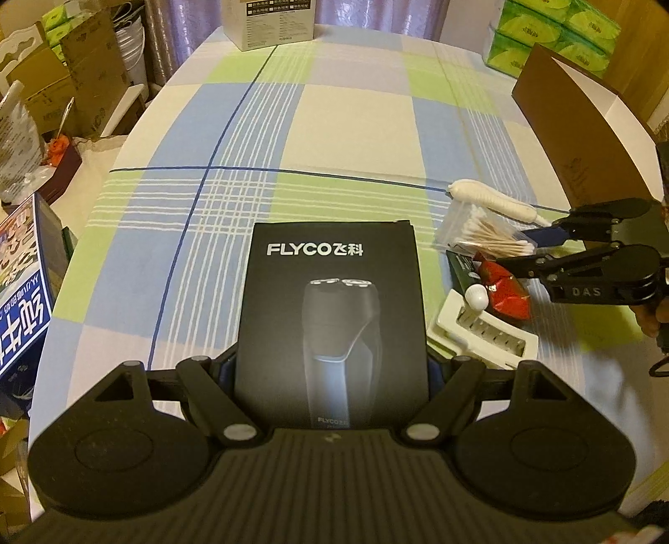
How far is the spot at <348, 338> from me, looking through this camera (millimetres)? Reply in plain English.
Relative to the camera, the spot at <348, 338> sits at a depth of 118 mm.
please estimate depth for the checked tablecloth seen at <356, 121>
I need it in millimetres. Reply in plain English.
The checked tablecloth seen at <356, 121> has a depth from the camera of 335 mm.
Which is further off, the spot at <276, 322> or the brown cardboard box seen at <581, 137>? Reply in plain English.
Of the spot at <276, 322> and the brown cardboard box seen at <581, 137>, the one with the larger depth is the brown cardboard box seen at <581, 137>.
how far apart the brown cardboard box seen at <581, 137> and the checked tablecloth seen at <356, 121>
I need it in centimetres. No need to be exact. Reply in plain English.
distance from the brown cardboard box seen at <581, 137> to the checked tablecloth seen at <356, 121> is roughly 29 cm
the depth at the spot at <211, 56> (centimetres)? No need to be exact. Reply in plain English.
The camera sees the spot at <211, 56> at a depth of 40 cm.
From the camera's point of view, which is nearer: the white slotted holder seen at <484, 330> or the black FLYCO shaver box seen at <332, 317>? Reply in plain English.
The white slotted holder seen at <484, 330> and the black FLYCO shaver box seen at <332, 317> differ in depth, and the closer of them is the black FLYCO shaver box.
